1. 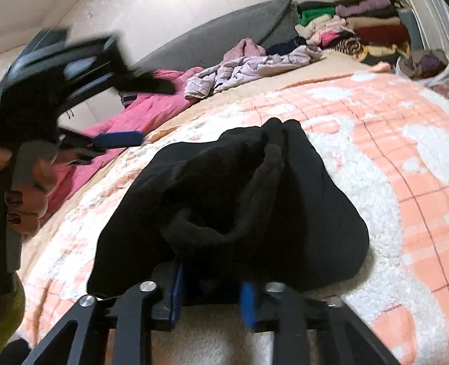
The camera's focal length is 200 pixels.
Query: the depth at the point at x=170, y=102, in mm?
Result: 953
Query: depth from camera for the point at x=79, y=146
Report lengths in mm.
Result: 160
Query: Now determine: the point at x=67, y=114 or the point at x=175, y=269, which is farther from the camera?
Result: point at x=67, y=114
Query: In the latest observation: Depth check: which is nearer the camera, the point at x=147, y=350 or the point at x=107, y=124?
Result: point at x=147, y=350
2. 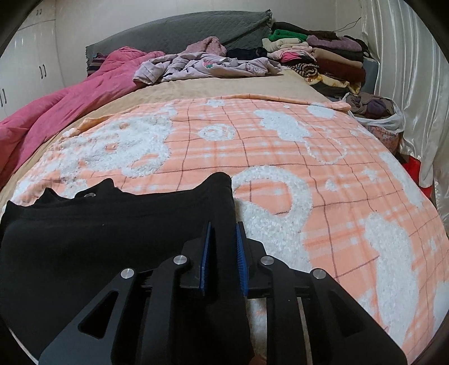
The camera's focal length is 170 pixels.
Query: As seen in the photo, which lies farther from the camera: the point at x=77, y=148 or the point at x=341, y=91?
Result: point at x=341, y=91
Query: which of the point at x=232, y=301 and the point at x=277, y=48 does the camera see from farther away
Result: point at x=277, y=48
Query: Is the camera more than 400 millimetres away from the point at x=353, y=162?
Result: no
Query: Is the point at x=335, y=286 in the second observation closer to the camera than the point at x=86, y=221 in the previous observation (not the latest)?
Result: yes
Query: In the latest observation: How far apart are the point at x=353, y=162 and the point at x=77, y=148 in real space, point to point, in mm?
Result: 549
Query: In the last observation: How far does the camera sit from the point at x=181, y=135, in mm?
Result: 273
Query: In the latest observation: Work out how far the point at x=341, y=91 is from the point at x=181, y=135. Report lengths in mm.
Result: 1473
